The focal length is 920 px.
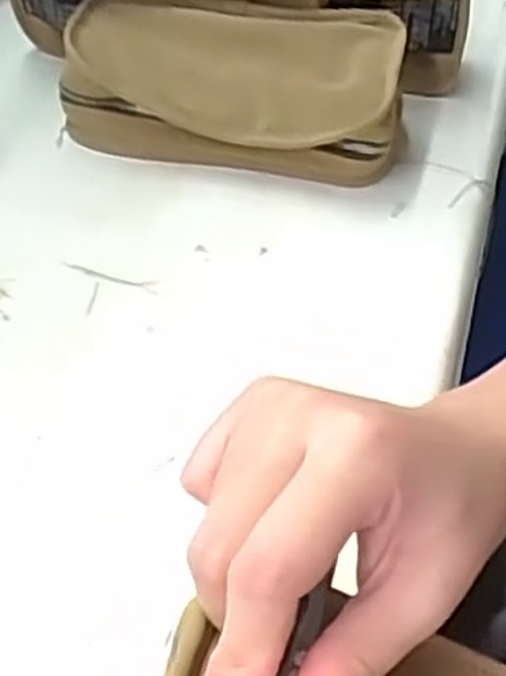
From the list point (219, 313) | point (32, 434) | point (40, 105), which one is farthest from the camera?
point (40, 105)

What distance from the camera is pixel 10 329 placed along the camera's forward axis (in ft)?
1.456

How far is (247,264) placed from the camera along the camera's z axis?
48.4 cm

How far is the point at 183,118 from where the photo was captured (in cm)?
52.3

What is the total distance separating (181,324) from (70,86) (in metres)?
0.167

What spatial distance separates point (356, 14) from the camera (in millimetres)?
527

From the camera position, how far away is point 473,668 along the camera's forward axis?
26.5 centimetres

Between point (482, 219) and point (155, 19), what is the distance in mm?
223

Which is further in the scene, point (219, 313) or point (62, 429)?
point (219, 313)

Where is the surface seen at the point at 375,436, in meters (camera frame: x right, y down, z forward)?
(0.029, 0.024, 0.217)

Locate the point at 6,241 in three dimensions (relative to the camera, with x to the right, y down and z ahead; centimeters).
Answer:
(-12.5, -4.8, 48.1)

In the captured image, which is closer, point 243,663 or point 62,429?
point 243,663

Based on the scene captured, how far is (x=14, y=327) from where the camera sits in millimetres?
446

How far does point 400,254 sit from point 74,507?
223 mm

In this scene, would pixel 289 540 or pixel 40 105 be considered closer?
pixel 289 540

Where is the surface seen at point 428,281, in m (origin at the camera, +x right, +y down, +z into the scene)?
(0.092, -0.029, 0.478)

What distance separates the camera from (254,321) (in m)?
0.458

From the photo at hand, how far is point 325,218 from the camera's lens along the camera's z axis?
51.2 centimetres

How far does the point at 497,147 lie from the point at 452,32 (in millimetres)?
73

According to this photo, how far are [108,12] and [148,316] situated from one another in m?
0.213

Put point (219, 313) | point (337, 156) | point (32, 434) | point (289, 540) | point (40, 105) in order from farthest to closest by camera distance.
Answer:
point (40, 105)
point (337, 156)
point (219, 313)
point (32, 434)
point (289, 540)

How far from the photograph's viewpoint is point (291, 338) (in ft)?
1.489

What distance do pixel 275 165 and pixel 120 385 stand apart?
175 mm
